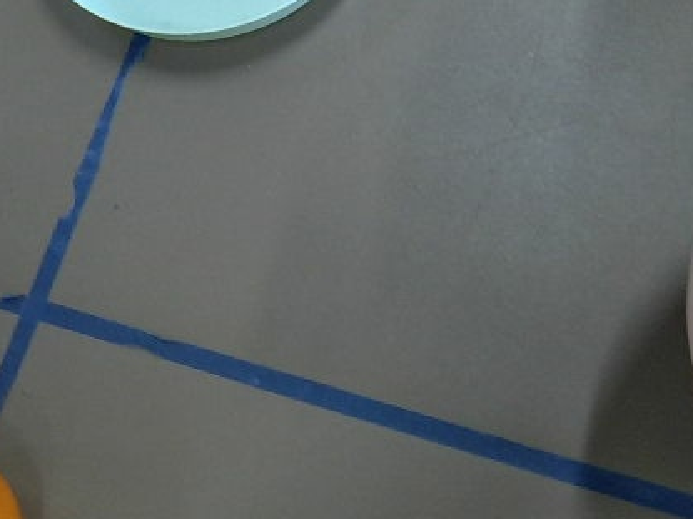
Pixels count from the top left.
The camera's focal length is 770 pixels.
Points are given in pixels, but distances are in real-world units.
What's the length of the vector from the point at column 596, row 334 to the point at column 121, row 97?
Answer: 0.253 metres.
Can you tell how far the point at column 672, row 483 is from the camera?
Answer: 0.314 metres.
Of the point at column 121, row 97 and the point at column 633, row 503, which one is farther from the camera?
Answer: The point at column 121, row 97.
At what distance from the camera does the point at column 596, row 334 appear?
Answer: 0.333 metres.
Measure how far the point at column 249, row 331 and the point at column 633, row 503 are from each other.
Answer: 0.177 metres.
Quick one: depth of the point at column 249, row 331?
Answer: 0.347 metres.
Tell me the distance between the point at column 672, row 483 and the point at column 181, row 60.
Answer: 0.297 metres.
